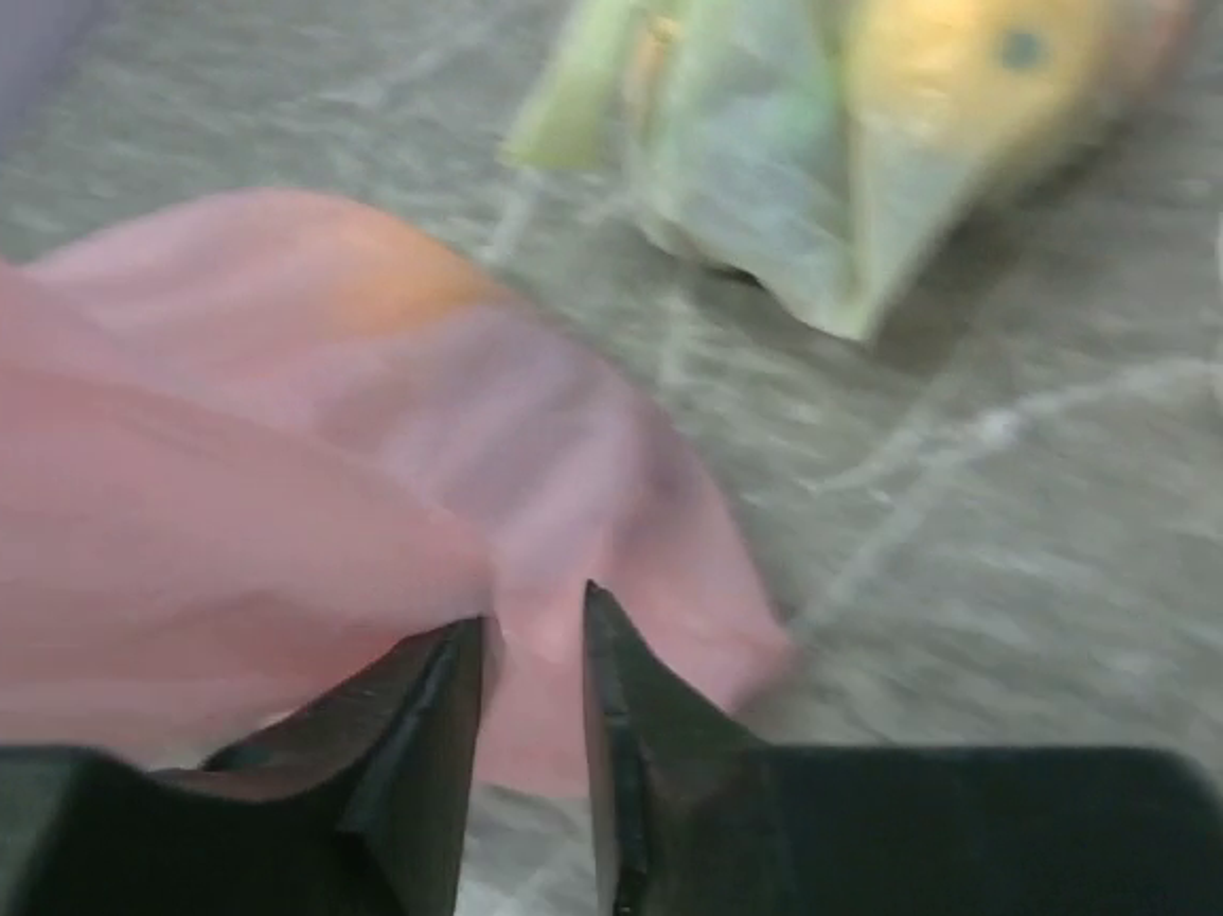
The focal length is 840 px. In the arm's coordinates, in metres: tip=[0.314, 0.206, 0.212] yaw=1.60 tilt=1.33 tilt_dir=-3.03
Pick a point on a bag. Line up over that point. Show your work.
Bag: at (810, 138)
Where the gripper would land: (706, 764)
Offset right in the picture ≈ 0.068 m
Offset up in the picture ≈ 0.212 m
Picture right, in the arm's axes = (cos(yaw), sin(yaw)) = (cos(1.60), sin(1.60)) = (-0.029, 1.000)
Picture up, in the arm's axes = (-sin(yaw), cos(yaw)) = (-1.000, -0.029)
Move = offset right × picture right + offset up × picture up = 0.068 × (-0.029, 1.000) + 0.212 × (-1.000, -0.029) = (-0.214, 0.062) m
Goal = tip + move = (0.314, 0.206) + (-0.214, 0.062) = (0.100, 0.268) m
Distance to move = √((-0.214)² + 0.062²) = 0.223 m
Already lined up (within 0.02 m)? 0.223 ≥ 0.02, so no
